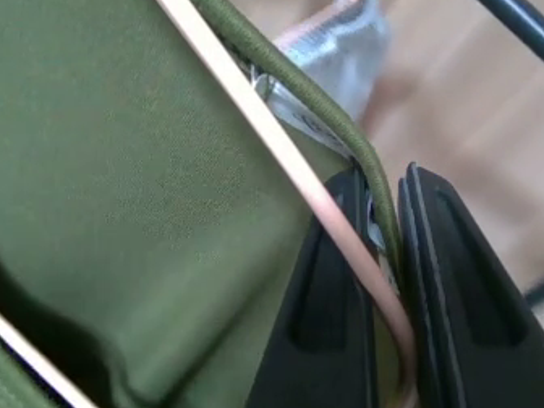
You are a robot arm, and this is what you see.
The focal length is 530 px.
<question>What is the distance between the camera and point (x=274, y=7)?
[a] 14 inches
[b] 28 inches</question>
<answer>[b]</answer>
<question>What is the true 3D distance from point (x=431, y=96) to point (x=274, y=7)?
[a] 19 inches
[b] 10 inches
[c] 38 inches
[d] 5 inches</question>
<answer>[b]</answer>
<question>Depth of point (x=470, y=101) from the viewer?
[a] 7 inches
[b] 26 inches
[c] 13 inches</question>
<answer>[b]</answer>
